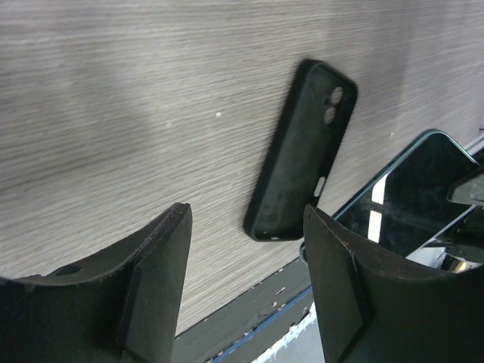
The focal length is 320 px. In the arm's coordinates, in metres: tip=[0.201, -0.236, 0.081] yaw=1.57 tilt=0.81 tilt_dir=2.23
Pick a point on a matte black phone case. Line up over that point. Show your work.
Matte black phone case: pixel (302, 153)
Going straight down, the gripper lands at: (176, 167)
Offset right in the image ≈ 0.114 m
Offset up in the image ≈ -0.017 m, ignoring height (the point only appears above the landing spot because of the viewpoint)
Image right, in the arm's axes = (cos(yaw), sin(yaw)) = (cos(1.57), sin(1.57)) = (0.001, 1.000)
Image up, in the arm's axes = (-sin(yaw), cos(yaw)) = (-1.000, 0.001)
Move = offset right × image right + offset up × image up = 0.114 × (0.001, 1.000) + (-0.017) × (-1.000, 0.001) = (0.017, 0.114) m
Target = tip + move = (0.201, -0.236) + (0.017, 0.114) = (0.218, -0.122) m
Length of the move = √(0.017² + 0.114²) = 0.115 m
Lined up already (within 0.02 m)? 0.115 ≥ 0.02, so no
